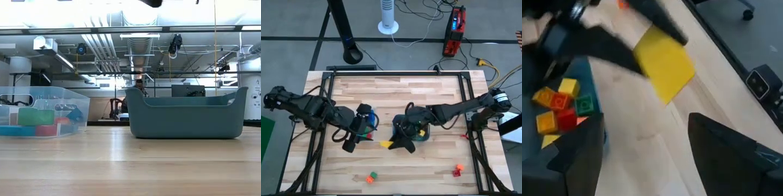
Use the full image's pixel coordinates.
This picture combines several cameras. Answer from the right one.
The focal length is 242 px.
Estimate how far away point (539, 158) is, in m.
0.065
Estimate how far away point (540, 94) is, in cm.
46.9
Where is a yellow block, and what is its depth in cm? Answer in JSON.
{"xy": [664, 62], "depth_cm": 15.9}
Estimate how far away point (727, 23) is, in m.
1.575
